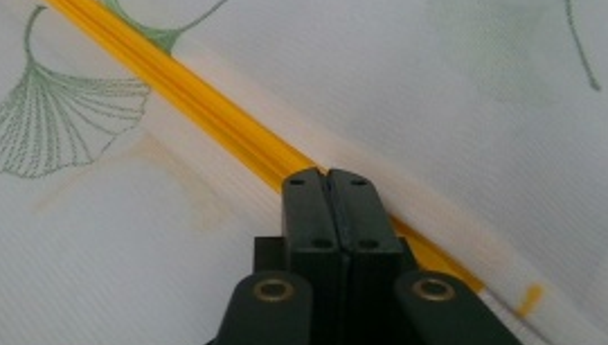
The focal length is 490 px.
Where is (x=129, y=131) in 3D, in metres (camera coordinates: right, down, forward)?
(-0.050, -0.012, 0.139)

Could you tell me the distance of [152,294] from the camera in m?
0.105

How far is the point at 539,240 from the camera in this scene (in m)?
0.114

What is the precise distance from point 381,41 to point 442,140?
0.114 feet

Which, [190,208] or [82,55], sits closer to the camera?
[190,208]

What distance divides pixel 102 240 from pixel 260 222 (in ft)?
0.152

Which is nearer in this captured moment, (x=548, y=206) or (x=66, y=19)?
(x=548, y=206)

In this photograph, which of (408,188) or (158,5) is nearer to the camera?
(408,188)

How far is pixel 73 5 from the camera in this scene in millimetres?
159

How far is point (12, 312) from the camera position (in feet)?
0.344

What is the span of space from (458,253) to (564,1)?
7.8 cm

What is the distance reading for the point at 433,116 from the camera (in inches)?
5.12

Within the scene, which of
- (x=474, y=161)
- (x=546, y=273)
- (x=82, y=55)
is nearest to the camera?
(x=546, y=273)

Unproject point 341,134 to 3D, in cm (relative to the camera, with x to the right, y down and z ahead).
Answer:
(1.0, -1.0, 12.9)

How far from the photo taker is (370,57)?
0.138m

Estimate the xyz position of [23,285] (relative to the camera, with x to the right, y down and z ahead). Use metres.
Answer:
(-0.072, 0.029, 0.121)

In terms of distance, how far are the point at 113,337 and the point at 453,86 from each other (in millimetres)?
103

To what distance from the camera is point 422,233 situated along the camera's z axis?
0.105 metres

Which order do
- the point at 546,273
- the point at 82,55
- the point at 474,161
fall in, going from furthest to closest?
the point at 82,55, the point at 474,161, the point at 546,273

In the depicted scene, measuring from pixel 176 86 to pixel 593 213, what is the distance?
113 millimetres

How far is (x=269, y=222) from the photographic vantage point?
111mm

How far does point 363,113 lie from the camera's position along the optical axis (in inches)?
5.26

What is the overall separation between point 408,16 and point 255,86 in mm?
48
